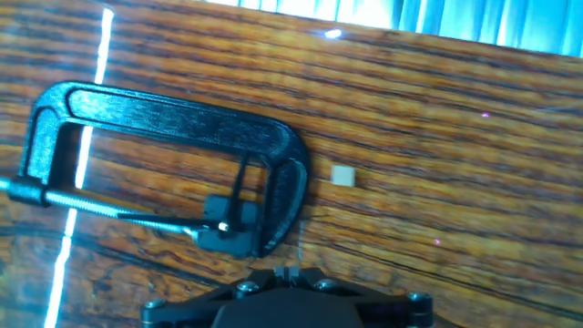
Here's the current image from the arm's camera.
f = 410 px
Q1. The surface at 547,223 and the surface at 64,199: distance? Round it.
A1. approximately 47 centimetres

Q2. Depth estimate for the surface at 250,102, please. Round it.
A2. approximately 42 centimetres

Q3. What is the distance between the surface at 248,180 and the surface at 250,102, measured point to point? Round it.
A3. approximately 8 centimetres

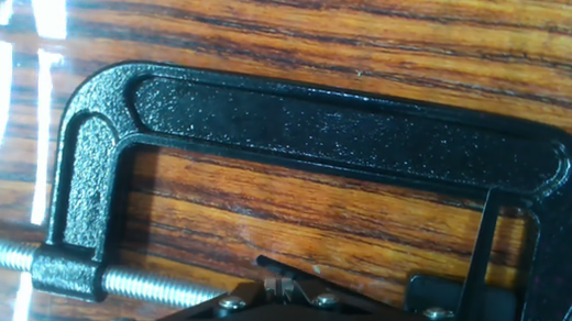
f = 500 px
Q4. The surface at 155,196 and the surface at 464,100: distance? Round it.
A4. approximately 18 centimetres

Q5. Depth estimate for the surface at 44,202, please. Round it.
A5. approximately 29 centimetres

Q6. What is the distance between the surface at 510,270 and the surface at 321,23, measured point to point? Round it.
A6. approximately 17 centimetres

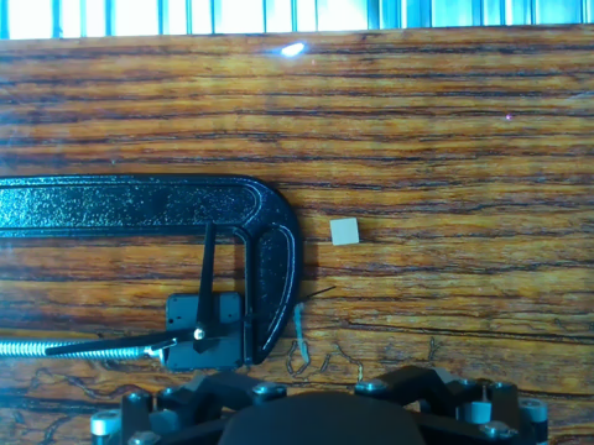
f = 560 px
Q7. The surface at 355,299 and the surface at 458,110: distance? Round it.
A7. approximately 16 centimetres

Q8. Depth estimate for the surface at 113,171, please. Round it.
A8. approximately 43 centimetres

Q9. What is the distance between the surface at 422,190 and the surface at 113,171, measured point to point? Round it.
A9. approximately 23 centimetres

